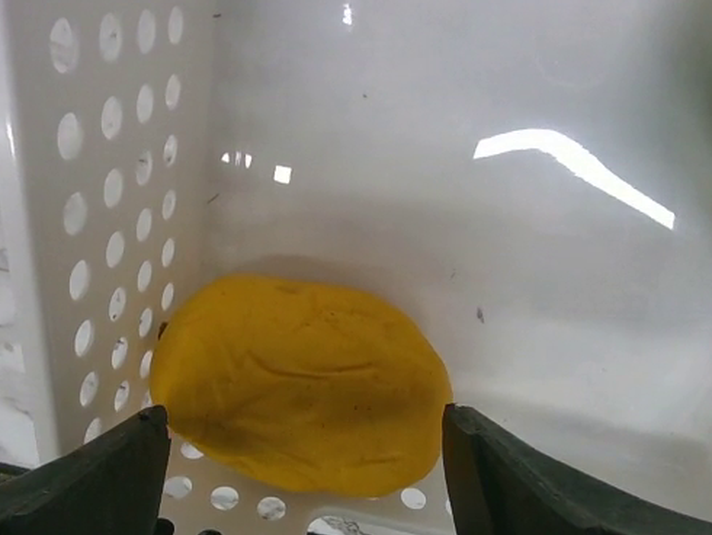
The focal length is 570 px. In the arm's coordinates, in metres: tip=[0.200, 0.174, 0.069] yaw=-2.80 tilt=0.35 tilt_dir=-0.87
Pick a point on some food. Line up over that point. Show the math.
Food: pixel (304, 384)
Spot straight below the gripper: (309, 412)
Gap right in the image ≈ -0.002 m
Gap up in the image ≈ 0.007 m
Image right, in the arm's axes = (cos(yaw), sin(yaw)) = (cos(-2.80), sin(-2.80)) = (-0.942, -0.335)
Image up, in the arm's axes = (-sin(yaw), cos(yaw)) = (0.335, -0.942)
Move = gap right × image right + gap up × image up = -0.002 × (-0.942, -0.335) + 0.007 × (0.335, -0.942) = (0.004, -0.006) m
Target = tip + move = (0.200, 0.174) + (0.004, -0.006) = (0.204, 0.168) m
Length of the move = √(0.004² + (-0.006)²) = 0.007 m
Already lined up (within 0.02 m)? 0.007 < 0.02, so yes
